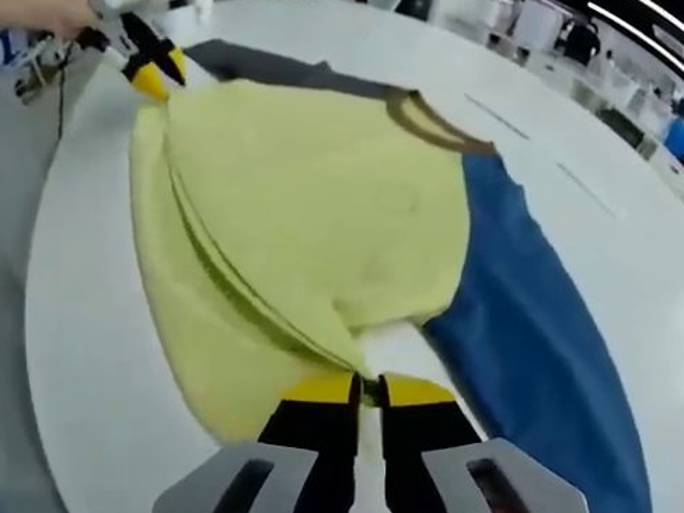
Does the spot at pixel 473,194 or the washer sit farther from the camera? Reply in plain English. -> I'd need a view that shows the washer, and this one doesn't.
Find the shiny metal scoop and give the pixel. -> I don't see a shiny metal scoop.
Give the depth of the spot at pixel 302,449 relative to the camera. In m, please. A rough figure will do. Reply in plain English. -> It's about 0.06 metres away.
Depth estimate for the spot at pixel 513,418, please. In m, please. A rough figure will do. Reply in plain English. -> Maybe 0.12 metres.
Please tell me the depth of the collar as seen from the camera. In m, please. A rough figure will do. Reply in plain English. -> Around 0.29 metres.
